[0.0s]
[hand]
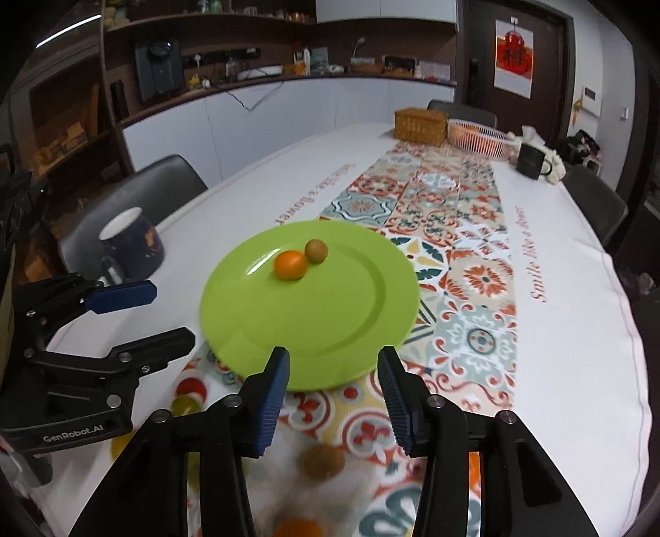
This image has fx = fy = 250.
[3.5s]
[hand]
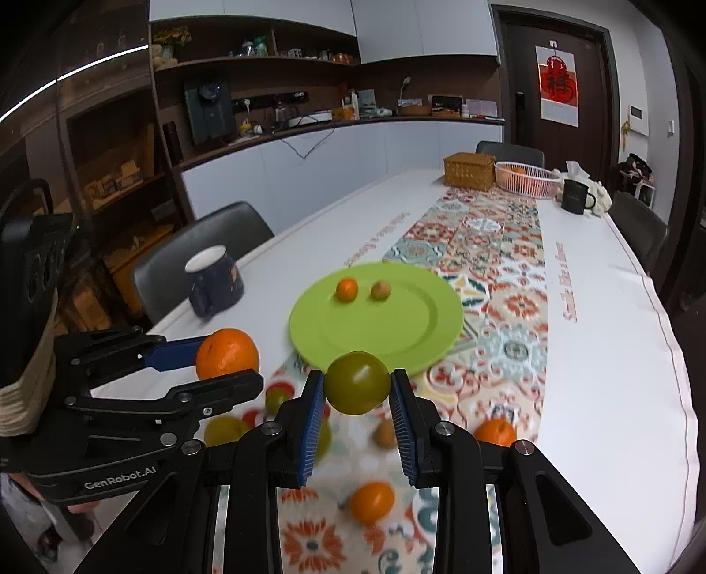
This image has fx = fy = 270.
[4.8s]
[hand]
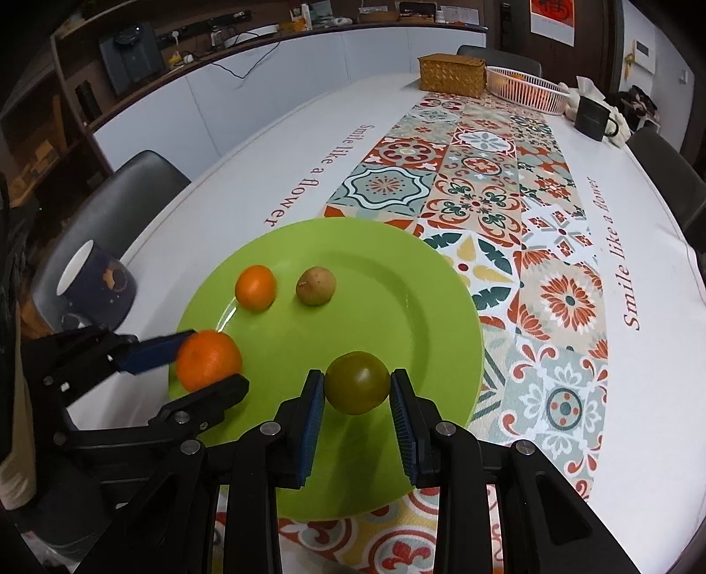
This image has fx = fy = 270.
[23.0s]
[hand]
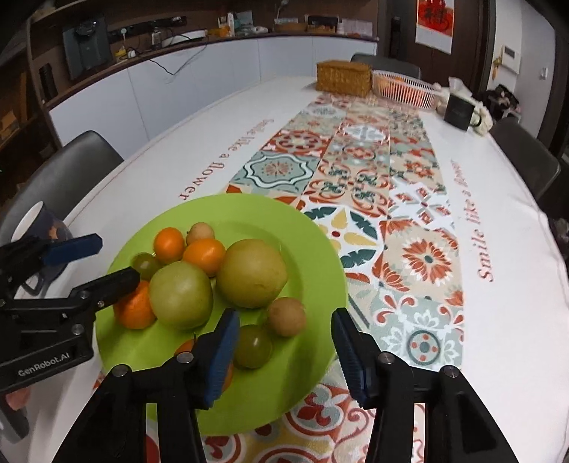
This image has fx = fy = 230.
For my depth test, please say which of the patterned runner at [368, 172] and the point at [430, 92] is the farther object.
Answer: The point at [430, 92]
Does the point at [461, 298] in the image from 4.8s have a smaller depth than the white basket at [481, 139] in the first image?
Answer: Yes
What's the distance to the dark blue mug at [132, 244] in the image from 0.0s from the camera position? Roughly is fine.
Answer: 0.26 m
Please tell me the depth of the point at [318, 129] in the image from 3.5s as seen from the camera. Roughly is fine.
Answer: 1.24 m
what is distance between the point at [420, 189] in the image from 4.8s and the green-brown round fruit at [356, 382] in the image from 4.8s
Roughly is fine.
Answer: 0.23 m
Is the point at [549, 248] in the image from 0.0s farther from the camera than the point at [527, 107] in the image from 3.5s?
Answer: No
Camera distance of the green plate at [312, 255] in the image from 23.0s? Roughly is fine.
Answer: 0.19 m
